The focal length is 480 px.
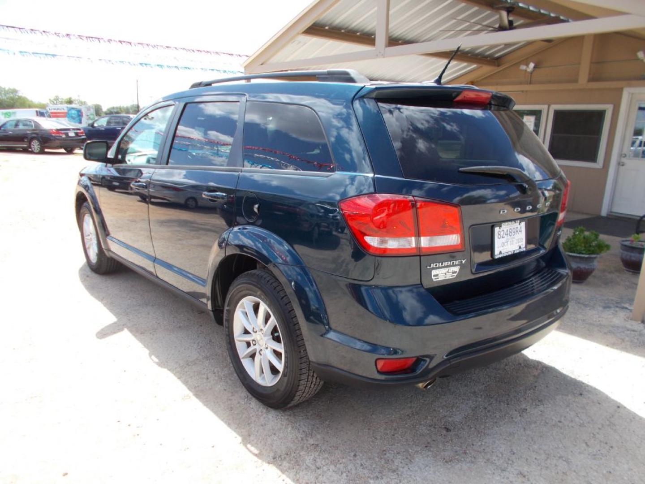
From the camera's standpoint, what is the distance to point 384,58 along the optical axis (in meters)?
6.50

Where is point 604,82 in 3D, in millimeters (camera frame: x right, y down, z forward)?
(4855, -2746, 8242)

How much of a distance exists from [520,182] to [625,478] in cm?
152

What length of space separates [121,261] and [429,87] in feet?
10.8

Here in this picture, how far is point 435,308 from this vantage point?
2178mm

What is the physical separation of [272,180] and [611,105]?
26.2 ft

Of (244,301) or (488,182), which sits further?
(244,301)

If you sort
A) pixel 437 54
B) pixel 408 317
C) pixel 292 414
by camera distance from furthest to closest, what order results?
pixel 437 54, pixel 292 414, pixel 408 317

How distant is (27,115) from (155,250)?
38436 millimetres

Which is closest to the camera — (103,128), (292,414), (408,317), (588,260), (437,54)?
(408,317)

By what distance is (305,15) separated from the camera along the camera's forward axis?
24.3 ft

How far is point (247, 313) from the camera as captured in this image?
111 inches

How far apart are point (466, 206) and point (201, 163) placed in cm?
183

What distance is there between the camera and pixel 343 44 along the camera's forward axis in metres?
8.66

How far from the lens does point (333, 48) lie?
8758 mm

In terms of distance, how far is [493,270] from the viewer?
7.88 feet

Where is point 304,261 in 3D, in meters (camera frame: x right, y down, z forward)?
(-0.09, 0.10, 2.36)

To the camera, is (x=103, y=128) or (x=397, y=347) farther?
(x=103, y=128)

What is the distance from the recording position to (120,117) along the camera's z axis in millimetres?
22469

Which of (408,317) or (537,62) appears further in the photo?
(537,62)

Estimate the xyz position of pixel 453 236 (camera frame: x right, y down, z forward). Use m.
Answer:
(0.60, -0.02, 2.21)

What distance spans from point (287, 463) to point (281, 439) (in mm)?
187

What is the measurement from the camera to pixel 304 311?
237 cm
